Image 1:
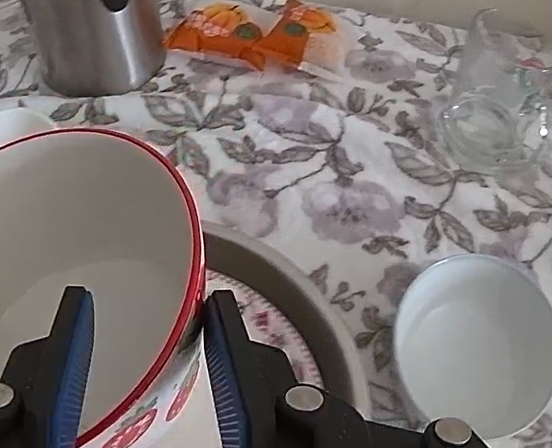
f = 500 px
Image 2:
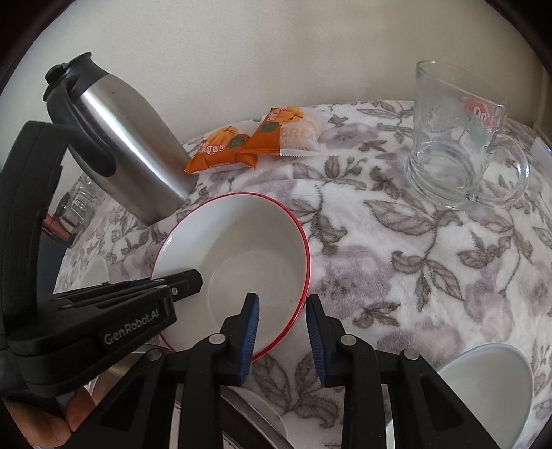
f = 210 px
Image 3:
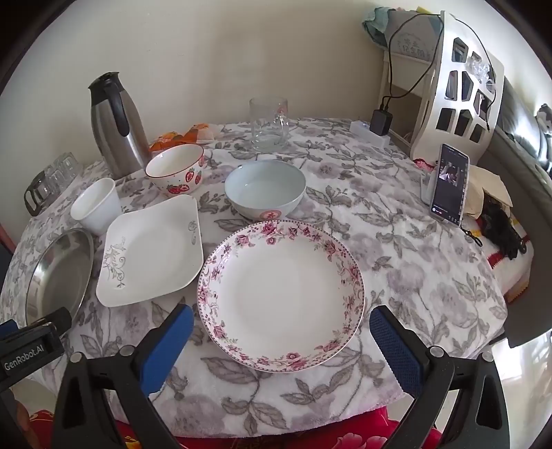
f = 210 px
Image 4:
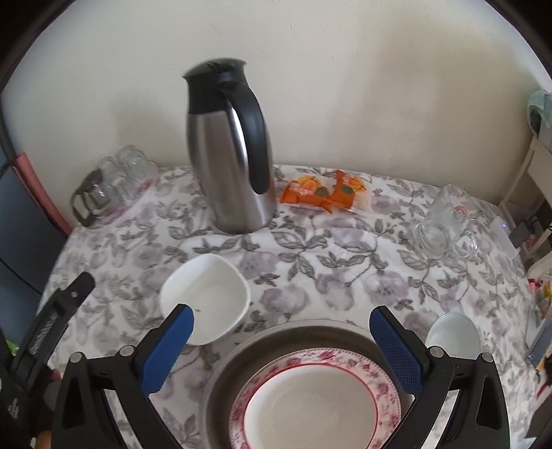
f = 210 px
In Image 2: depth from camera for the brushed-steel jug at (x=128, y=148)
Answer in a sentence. In camera coordinates, the brushed-steel jug at (x=128, y=148) has a depth of 0.177 metres.
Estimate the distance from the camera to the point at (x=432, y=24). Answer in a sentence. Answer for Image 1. From where the picture was taken, the point at (x=432, y=24) is about 0.534 metres away.
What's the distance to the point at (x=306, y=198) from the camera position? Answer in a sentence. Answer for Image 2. From the lens, the point at (x=306, y=198) is about 0.193 metres away.
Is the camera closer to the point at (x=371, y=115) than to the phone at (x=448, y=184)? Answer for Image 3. no
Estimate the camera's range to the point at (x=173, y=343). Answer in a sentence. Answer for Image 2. From where the picture was taken, the point at (x=173, y=343) is about 0.110 metres away.
